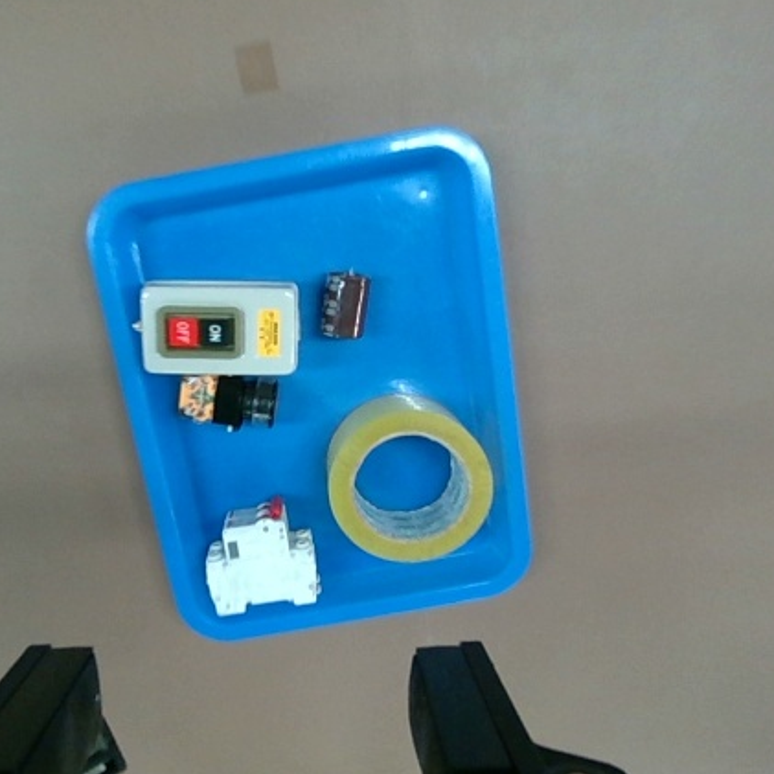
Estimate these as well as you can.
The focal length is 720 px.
If claim one is that the blue tray located at (394, 208) is narrower than the tape and claim two is that the blue tray located at (394, 208) is wider than the tape, which is mistaken, claim two or claim one?
A: claim one B: claim two
-> A
If a sorter got both items wrong, which would it have put in the 'small' bin: the blue tray located at (394, 208) or the tape?
A: the tape B: the blue tray
-> B
